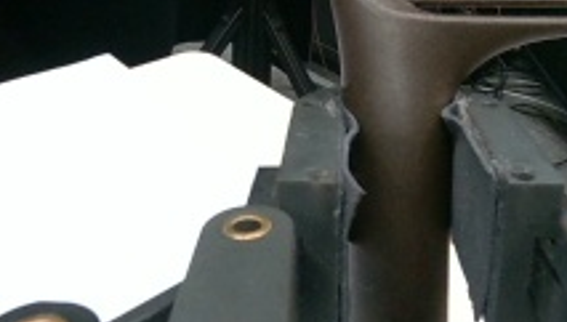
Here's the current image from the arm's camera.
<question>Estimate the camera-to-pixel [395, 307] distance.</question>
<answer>roughly 9.2 cm</answer>
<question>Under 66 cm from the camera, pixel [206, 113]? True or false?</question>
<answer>true</answer>
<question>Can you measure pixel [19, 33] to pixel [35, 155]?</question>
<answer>roughly 95.4 cm</answer>
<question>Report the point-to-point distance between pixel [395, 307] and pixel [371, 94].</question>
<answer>roughly 3.4 cm</answer>
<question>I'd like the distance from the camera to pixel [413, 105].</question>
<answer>roughly 8.9 cm</answer>
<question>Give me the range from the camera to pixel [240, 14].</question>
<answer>roughly 144.3 cm</answer>
